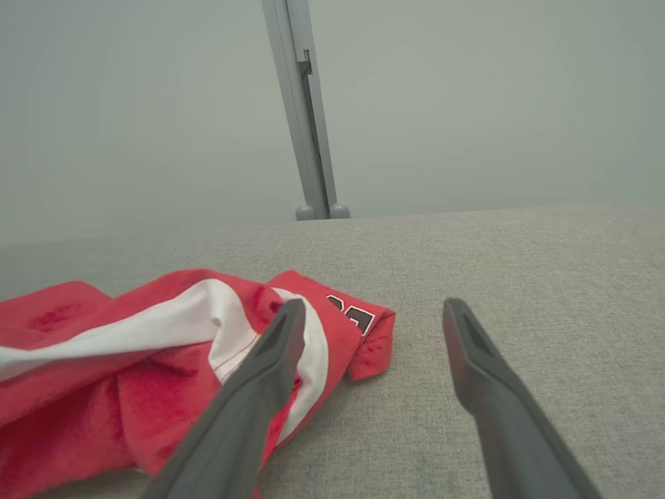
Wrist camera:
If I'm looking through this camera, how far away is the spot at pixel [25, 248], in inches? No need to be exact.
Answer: Looks like 17 in.
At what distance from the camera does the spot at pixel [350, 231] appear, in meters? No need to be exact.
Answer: 0.34 m or so.
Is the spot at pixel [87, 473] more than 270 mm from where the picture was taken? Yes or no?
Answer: No.
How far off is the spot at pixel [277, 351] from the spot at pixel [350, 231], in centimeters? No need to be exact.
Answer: Roughly 26 cm.
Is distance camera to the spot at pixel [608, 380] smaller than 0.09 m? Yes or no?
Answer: No.
